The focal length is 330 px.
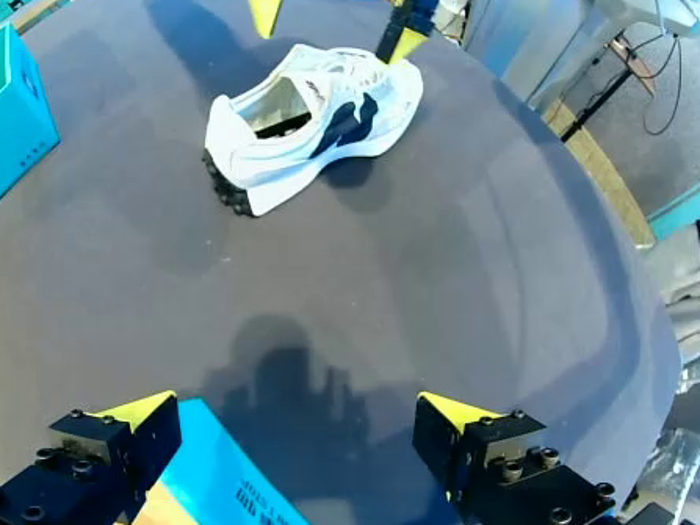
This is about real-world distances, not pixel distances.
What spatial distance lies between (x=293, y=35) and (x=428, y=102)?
23.8 centimetres

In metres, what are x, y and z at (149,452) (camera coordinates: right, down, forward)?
(-0.056, 0.056, 0.072)

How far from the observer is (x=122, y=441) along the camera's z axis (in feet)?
0.193

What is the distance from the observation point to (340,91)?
10.78 inches

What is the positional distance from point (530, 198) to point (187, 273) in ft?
1.424

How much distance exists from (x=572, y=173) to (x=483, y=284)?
0.978 feet

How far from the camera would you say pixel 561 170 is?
44.0 cm

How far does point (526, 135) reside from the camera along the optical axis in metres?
0.446

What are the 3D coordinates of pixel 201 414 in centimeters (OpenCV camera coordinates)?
(-12.3, 13.0, 24.0)

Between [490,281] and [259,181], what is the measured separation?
267mm

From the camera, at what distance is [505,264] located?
0.362 m

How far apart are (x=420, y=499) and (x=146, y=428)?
0.987 feet

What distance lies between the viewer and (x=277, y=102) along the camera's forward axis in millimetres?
299

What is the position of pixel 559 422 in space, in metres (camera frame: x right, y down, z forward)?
(0.270, 0.190, 0.316)

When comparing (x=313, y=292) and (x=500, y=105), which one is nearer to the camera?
(x=313, y=292)

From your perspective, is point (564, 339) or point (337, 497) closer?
point (337, 497)

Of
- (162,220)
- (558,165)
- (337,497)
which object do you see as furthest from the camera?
(558,165)

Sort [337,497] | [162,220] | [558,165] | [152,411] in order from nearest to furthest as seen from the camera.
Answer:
[152,411], [337,497], [162,220], [558,165]

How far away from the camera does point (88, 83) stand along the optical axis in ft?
1.156

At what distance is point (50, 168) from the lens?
0.983 ft

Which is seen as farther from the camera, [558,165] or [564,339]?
[558,165]

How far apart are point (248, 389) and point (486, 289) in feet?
0.878

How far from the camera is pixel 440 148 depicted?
15.67 inches
